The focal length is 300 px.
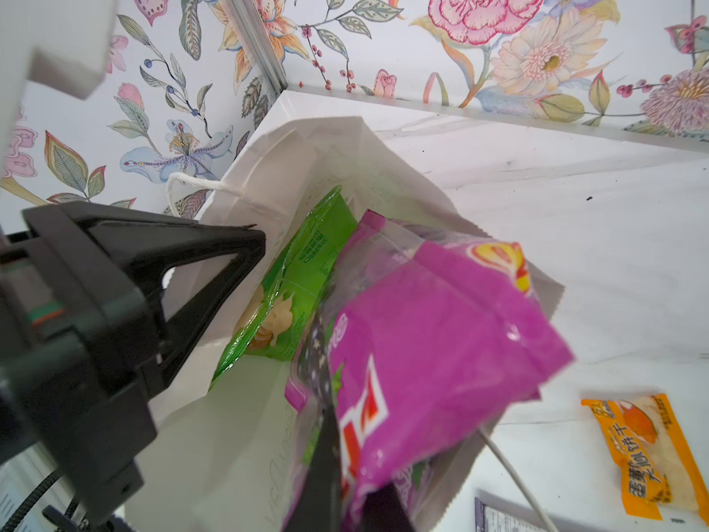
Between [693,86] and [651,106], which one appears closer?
[693,86]

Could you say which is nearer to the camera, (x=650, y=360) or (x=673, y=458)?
(x=673, y=458)

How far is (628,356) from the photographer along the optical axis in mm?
343

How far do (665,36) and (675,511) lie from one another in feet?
1.613

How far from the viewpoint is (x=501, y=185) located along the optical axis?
0.457 meters

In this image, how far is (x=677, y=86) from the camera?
407mm

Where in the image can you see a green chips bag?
[294, 285]

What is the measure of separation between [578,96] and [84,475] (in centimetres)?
64.6

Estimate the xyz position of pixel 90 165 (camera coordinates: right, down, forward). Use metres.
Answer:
(-0.418, -0.149, 0.451)

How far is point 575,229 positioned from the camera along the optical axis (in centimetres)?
40.8

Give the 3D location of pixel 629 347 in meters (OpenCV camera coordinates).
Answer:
(0.306, 0.084, 0.346)

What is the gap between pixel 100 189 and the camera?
0.474 meters

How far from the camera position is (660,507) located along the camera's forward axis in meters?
0.283

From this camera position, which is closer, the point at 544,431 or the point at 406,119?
the point at 544,431

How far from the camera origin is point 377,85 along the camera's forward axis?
1.975ft

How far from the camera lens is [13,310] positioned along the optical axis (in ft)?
0.230

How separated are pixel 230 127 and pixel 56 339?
2.273 ft

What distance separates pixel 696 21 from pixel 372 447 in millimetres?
580

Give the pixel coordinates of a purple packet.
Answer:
[437, 331]
